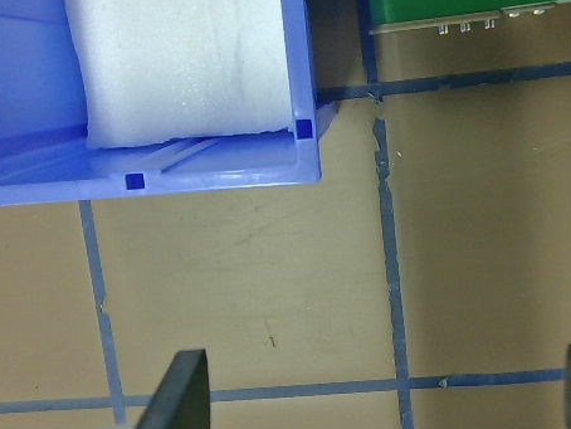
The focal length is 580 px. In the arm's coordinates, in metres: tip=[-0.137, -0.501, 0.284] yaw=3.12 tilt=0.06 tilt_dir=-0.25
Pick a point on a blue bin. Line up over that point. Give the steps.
Blue bin: at (10, 67)
Spot straight below the gripper: (378, 188)
Offset right in the picture ≈ -0.222 m
Offset up in the picture ≈ 0.094 m
Picture right, in the arm's axes = (cos(yaw), sin(yaw)) = (cos(3.12), sin(3.12)) = (-1.000, 0.022)
Picture up, in the arm's axes = (-sin(yaw), cos(yaw)) = (-0.022, -1.000)
Move = offset right × picture right + offset up × picture up = -0.222 × (-1.000, 0.022) + 0.094 × (-0.022, -1.000) = (0.220, -0.099) m
Target = tip + move = (-0.137, -0.501) + (0.220, -0.099) = (0.083, -0.600) m
Length of the move = √(0.220² + (-0.099)²) = 0.241 m
Lined up before the move (within 0.02 m)? 0.241 ≥ 0.02, so no
